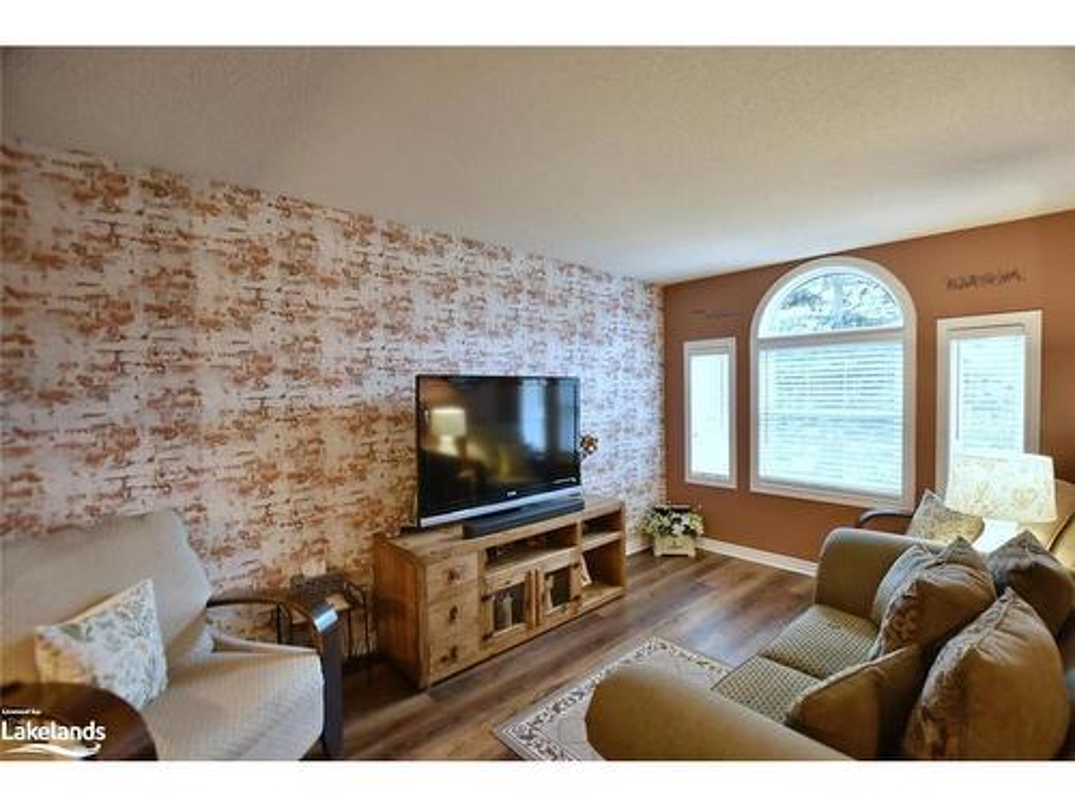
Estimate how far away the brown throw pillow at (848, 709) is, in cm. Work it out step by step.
Edge pixels: (792, 706), (913, 706)
Actual span ~ 25.6 cm
Apparent span = 913 - 792 = 121 px
Focal length ~ 470 px
Depth = focal length * actual span / apparent span = 470 * 25.6 / 121 = 99.4 cm
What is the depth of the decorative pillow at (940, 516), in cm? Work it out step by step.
Edge pixels: (915, 509), (976, 540)
Actual span ~ 33.0 cm
Apparent span = sqrt((976 - 915)**2 + (540 - 509)**2) = 68 px
Depth = focal length * actual span / apparent span = 470 * 33.0 / 68 = 228.1 cm
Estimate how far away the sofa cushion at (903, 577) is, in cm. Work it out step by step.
Edge pixels: (933, 547), (872, 620)
Actual span ~ 34.1 cm
Apparent span = sqrt((933 - 872)**2 + (620 - 547)**2) = 95 px
Depth = focal length * actual span / apparent span = 470 * 34.1 / 95 = 168.7 cm
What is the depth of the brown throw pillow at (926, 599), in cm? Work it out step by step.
Edge pixels: (875, 605), (990, 605)
Actual span ~ 28.4 cm
Apparent span = 990 - 875 = 115 px
Depth = focal length * actual span / apparent span = 470 * 28.4 / 115 = 116.1 cm
